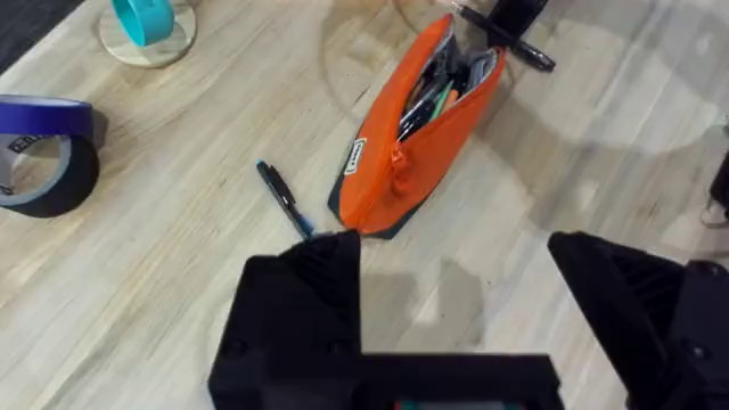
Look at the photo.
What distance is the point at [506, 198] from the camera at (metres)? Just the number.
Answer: 0.446
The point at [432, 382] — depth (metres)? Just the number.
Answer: 0.088
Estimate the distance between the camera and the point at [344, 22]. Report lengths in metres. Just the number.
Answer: 0.484
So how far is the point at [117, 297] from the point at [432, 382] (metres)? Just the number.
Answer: 0.392
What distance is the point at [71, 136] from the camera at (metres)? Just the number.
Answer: 0.374
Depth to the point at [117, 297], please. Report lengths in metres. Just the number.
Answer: 0.391
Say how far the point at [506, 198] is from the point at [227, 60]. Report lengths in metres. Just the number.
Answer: 0.341
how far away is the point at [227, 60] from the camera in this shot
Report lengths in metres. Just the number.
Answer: 0.460
